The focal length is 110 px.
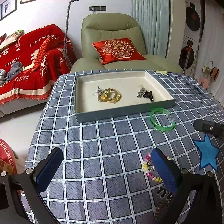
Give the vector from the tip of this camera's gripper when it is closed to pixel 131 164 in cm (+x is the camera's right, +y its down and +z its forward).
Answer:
(4.6, 5.9, 5.6)

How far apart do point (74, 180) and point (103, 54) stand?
975 mm

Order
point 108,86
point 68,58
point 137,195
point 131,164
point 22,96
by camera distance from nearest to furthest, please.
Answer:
point 137,195
point 131,164
point 108,86
point 22,96
point 68,58

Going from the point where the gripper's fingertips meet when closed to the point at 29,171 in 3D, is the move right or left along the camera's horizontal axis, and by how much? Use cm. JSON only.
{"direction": "left", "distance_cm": 5.4}

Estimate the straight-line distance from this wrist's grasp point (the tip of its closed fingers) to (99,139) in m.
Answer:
0.100

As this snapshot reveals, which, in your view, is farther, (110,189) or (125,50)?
(125,50)

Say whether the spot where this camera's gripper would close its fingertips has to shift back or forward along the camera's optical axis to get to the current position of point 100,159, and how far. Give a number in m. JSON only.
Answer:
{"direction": "forward", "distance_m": 0.065}

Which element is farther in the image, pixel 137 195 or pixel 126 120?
pixel 126 120

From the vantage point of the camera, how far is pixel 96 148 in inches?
8.25

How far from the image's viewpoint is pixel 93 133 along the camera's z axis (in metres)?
0.236

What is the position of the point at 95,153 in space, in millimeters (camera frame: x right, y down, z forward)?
(-34, 83, 202)

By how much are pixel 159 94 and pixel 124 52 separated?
70.1 cm

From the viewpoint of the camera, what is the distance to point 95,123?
258 millimetres

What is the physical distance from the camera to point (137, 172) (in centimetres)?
17.3

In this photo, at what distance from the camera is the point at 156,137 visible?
0.747ft

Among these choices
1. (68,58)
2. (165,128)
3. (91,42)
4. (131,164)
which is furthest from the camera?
(68,58)

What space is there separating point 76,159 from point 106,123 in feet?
0.367

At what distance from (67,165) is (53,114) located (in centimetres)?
15.6

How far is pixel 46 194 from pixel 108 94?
307mm

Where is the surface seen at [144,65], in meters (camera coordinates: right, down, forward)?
(0.266, -0.375, 0.778)

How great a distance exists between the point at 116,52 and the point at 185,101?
756 mm

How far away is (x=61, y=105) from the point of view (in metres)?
0.301

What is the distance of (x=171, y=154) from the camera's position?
0.195m

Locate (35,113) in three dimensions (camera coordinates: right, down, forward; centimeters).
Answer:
(-91.6, 0.0, 103.4)

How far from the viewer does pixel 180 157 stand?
187mm

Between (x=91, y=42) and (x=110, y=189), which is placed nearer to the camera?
(x=110, y=189)

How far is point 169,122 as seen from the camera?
0.852ft
